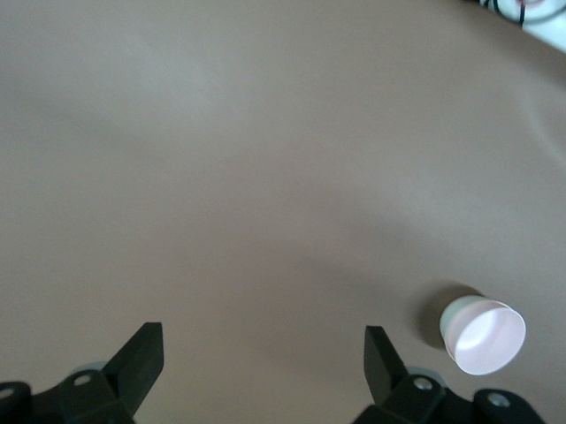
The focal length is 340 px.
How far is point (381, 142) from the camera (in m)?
0.509
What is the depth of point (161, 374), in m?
0.575
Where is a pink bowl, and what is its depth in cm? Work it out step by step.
Location: (482, 335)
Opposite edges: (450, 355), (511, 308)
Span in the image = √((511 - 450)² + (355 - 308)²) = 77 px
Physical span ≈ 11.3 cm
Depth = focal length · physical span / span in the image = 340 · 11.3 / 77 = 49.9 cm
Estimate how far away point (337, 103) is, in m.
0.498
